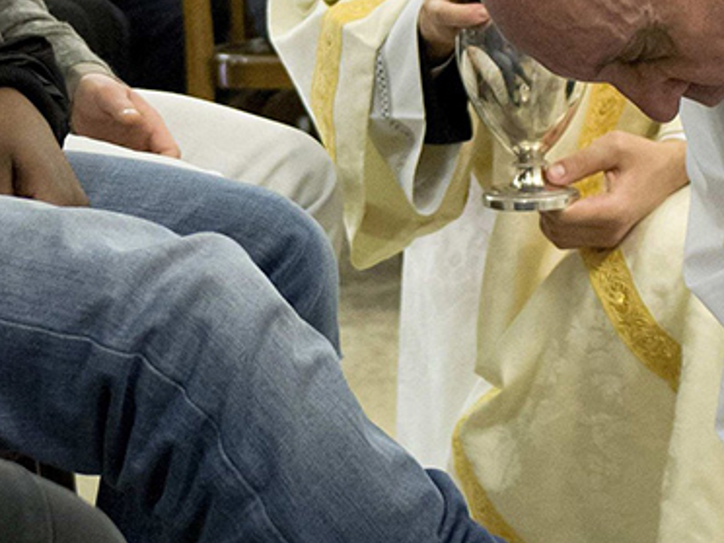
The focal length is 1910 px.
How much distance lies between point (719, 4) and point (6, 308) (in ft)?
1.91

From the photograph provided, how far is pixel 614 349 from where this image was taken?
7.32ft

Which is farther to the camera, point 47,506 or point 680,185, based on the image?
point 680,185

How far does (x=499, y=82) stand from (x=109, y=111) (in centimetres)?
48

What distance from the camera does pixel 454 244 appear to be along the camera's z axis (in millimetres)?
2557

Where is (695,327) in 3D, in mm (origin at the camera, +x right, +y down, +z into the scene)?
(364, 63, 2119)

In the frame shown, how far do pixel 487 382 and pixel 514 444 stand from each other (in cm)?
12

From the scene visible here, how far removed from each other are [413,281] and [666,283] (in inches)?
21.8

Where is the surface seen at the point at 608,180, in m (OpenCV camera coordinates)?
(0.28, -0.10, 2.24)

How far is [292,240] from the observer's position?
1761mm

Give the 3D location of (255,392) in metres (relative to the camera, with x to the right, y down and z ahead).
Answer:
(-0.07, 0.08, 1.34)

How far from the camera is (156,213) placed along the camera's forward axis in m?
1.78

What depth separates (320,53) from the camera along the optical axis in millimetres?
2485

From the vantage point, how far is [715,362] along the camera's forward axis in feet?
6.91

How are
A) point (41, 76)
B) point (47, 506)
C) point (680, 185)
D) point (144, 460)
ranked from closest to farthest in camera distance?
1. point (47, 506)
2. point (144, 460)
3. point (41, 76)
4. point (680, 185)

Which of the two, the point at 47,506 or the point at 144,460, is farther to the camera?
the point at 144,460

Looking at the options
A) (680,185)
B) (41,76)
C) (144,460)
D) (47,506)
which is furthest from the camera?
(680,185)

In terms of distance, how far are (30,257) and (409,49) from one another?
0.96m

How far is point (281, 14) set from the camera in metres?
2.64

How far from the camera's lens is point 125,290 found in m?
1.40

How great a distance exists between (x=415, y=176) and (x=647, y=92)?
0.84m

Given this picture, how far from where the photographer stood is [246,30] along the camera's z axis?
4.19 metres
